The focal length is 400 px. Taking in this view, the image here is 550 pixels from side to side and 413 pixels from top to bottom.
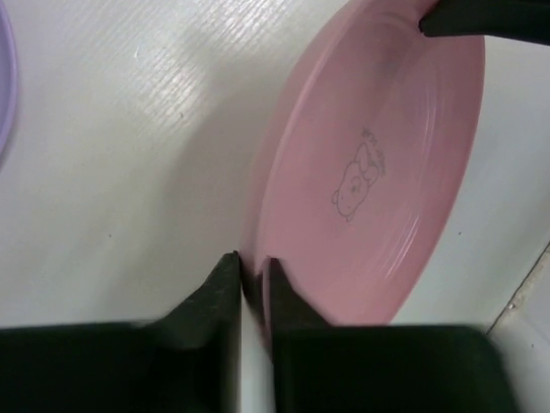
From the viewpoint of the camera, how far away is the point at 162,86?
0.252 m

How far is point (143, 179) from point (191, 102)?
5.8 centimetres

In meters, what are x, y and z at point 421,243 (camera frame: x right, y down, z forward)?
(0.089, 0.022, 0.240)

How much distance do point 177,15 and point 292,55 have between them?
0.261ft

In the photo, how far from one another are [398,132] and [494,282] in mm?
247

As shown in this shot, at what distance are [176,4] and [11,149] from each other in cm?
13.0

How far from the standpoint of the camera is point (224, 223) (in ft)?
0.909

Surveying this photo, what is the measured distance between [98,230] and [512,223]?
0.358m

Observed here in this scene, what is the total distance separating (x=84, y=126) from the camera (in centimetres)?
24.0

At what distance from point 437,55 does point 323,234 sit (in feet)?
0.354

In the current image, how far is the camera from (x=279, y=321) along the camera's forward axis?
8.4 cm

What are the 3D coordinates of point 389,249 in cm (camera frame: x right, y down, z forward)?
(6.7, 2.5, 23.2)

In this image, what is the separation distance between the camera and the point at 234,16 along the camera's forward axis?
0.261 metres

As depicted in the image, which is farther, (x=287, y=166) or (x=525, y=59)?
(x=525, y=59)

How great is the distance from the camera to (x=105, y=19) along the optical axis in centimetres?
23.6

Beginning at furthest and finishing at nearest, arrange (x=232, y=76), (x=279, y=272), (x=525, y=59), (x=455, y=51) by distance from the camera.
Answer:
(x=525, y=59)
(x=232, y=76)
(x=455, y=51)
(x=279, y=272)

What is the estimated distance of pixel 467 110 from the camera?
0.221 m

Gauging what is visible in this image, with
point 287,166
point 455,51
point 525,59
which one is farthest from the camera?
point 525,59

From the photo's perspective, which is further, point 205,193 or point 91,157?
point 205,193

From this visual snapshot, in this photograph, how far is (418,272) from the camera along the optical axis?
9.64 inches

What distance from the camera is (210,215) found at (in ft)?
0.896

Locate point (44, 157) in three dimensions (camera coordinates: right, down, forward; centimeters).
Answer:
(-13.6, -2.9, 23.5)

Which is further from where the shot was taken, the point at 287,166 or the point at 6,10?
the point at 6,10
